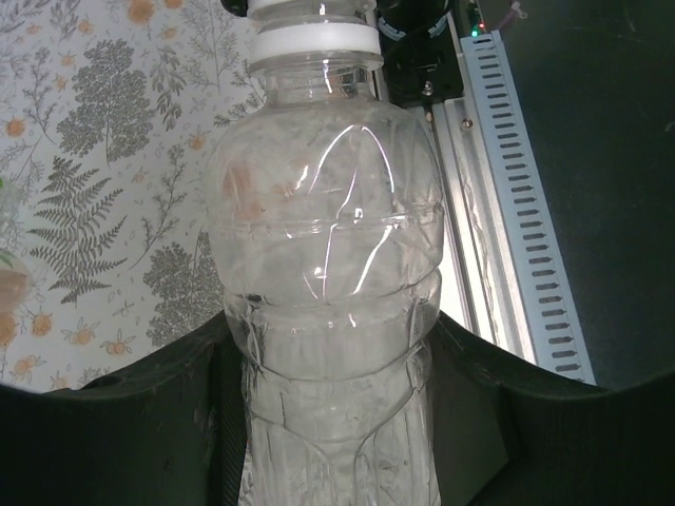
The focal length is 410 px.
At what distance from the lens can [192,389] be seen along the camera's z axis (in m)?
0.081

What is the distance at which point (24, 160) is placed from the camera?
42.4 cm

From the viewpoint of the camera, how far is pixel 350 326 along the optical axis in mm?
88

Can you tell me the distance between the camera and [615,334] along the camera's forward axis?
0.327m

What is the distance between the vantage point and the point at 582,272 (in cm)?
34.3

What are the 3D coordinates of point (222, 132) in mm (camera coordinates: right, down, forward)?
(-111, -121, 411)

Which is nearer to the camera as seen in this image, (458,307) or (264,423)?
(264,423)

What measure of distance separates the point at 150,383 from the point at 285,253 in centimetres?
3.6

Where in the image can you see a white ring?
(315, 44)

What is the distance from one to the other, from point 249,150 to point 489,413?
7.2 centimetres

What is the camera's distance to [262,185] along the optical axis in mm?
91

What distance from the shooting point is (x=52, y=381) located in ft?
1.175

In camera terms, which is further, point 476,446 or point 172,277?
point 172,277

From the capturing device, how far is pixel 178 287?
14.60 inches

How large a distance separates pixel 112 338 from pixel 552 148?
0.432 metres

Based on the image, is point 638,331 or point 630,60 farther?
point 630,60

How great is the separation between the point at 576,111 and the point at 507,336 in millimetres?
224

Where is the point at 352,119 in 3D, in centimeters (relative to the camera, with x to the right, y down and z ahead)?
(0.4, -2.9, 9.0)
